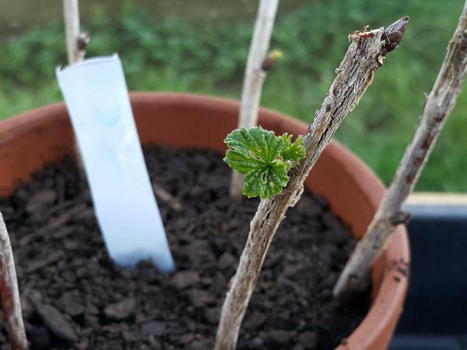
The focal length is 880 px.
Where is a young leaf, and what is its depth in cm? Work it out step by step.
Location: (262, 159)
Opposite edges: (225, 139), (288, 177)
Size in the image = sqrt((288 - 225)^2 + (177 - 139)^2) = 74 px
True size ≈ 2.1 cm
Distance from the camera = focal length * true size / size in the image = 880 * 2.1 / 74 = 25.0 cm
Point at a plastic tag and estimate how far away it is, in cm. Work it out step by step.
Location: (114, 163)
Opposite edges: (84, 61), (162, 271)
Size in the image = sqrt((162 - 84)^2 + (271 - 61)^2) = 224 px
True size ≈ 9.1 cm
Distance from the camera = focal length * true size / size in the image = 880 * 9.1 / 224 = 35.8 cm
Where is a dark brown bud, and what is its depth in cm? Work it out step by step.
Location: (394, 35)
Opposite edges: (382, 54), (405, 16)
Size in the image = sqrt((405 - 382)^2 + (54 - 16)^2) = 44 px
True size ≈ 1.2 cm
Distance from the camera = focal length * true size / size in the image = 880 * 1.2 / 44 = 24.0 cm
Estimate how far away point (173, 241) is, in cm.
40.6
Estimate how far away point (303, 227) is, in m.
0.42
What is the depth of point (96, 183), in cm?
36.2
